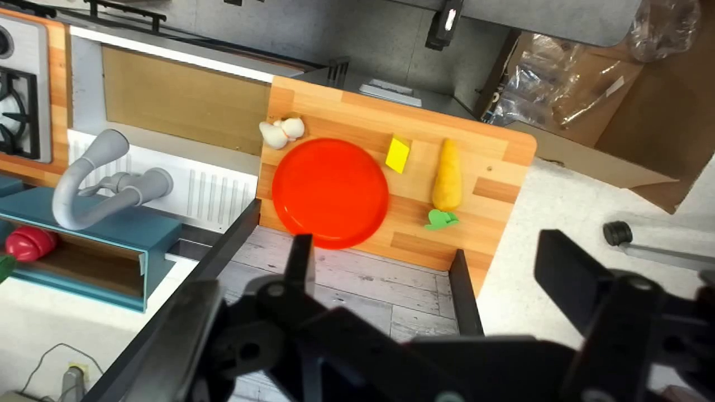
camera to the red plate @ column 330, row 192 distance pls
I need it in metres.
Answer:
The range from the camera to the red plate @ column 330, row 192 is 0.650 metres.
How far off is the carrot plush toy @ column 447, row 177 from whoever took this picture in metres?
Answer:
From the viewpoint of this photo, the carrot plush toy @ column 447, row 177 is 0.596 metres away.
Find the distance between the red plate @ column 330, row 192 and point column 348, row 293. I need it in metres.
Answer:
Going straight from the red plate @ column 330, row 192 to point column 348, row 293 covers 0.164 metres.
Let me know the depth of the yellow block @ column 397, row 154. I need it in metres.
Answer:
The scene depth at the yellow block @ column 397, row 154 is 0.583 metres.
